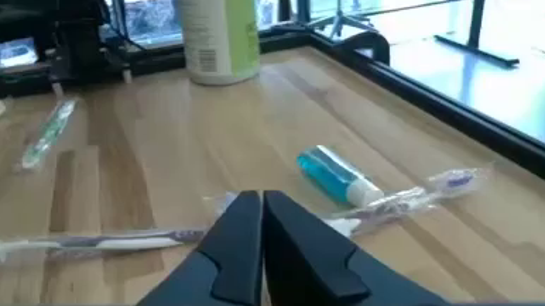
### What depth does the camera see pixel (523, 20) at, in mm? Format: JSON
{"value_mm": 3787}

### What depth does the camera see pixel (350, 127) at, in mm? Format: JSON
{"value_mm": 513}

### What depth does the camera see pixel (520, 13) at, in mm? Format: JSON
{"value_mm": 3981}

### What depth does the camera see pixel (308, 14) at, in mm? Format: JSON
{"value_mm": 3620}

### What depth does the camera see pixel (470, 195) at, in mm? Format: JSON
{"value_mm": 393}

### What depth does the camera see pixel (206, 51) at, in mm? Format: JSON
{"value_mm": 620}

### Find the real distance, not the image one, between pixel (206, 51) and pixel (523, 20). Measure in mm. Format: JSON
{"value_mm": 3897}

